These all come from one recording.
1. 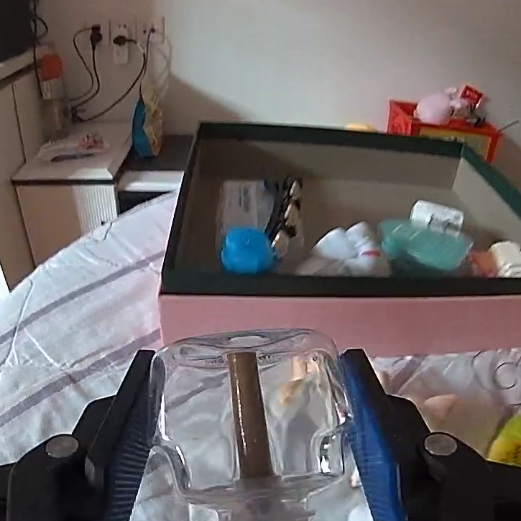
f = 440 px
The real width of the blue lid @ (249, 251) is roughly 1 in.
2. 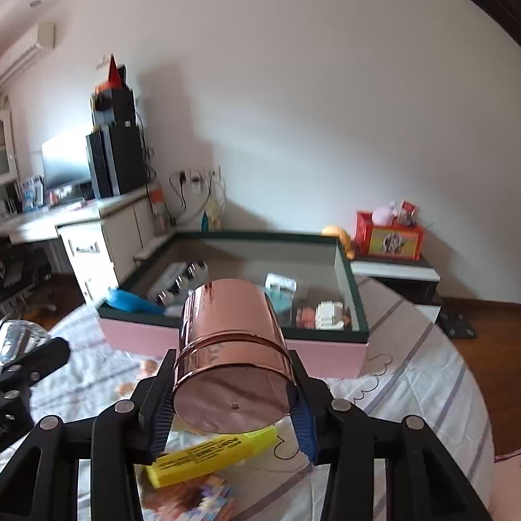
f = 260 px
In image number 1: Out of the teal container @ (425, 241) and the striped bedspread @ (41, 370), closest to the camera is the striped bedspread.
